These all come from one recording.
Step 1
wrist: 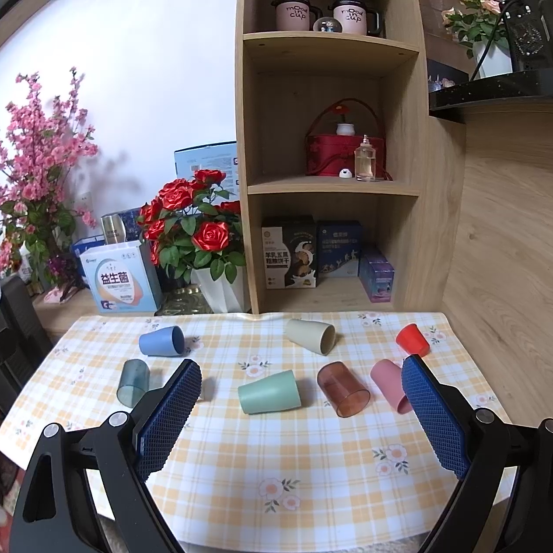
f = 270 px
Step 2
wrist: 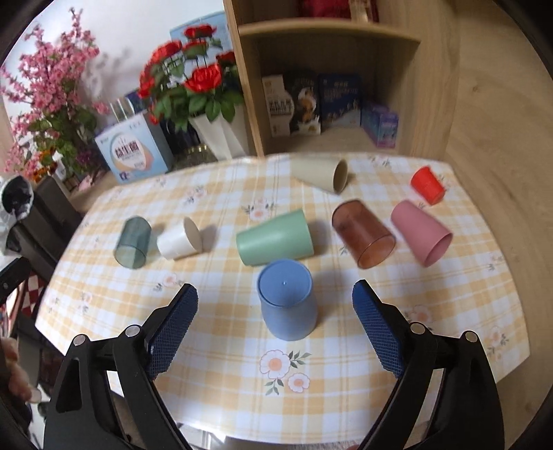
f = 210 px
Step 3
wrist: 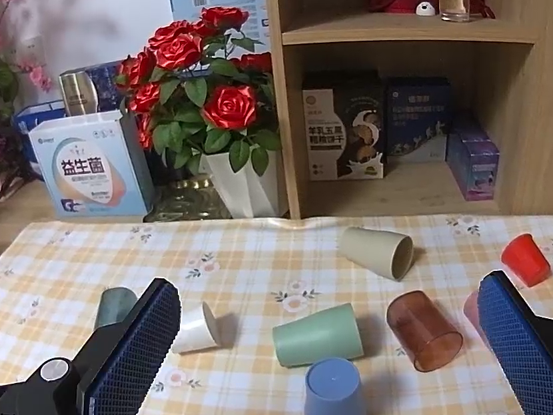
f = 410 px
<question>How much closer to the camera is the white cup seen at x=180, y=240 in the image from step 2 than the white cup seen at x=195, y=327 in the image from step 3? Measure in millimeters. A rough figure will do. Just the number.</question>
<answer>161</answer>
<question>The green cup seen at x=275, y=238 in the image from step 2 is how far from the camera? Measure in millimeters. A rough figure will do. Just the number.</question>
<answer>294</answer>
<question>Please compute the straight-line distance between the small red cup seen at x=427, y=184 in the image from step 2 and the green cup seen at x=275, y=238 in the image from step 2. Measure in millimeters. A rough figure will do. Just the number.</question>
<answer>333</answer>
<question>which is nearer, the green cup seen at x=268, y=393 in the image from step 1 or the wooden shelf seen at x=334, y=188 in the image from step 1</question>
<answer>green cup</answer>
